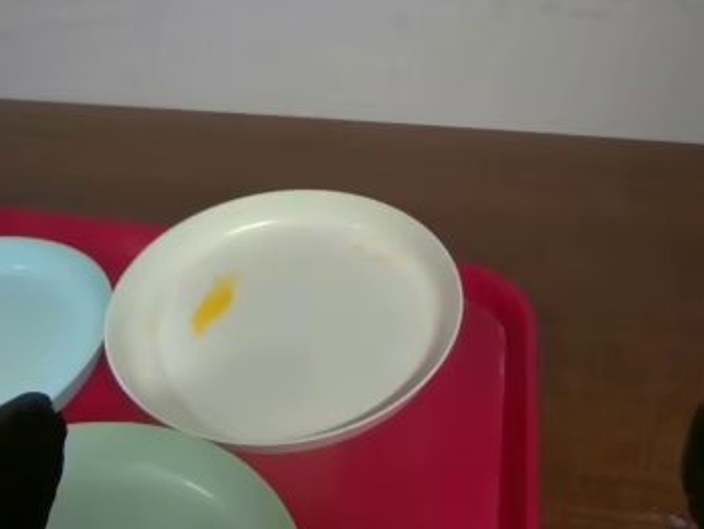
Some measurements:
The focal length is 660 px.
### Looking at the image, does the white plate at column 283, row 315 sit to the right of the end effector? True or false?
false

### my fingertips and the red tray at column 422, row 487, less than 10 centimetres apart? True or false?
false

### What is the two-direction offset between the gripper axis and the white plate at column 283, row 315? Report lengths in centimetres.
left 5.0, down 14.5

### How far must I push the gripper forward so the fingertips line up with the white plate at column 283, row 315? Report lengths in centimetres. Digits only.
23.2

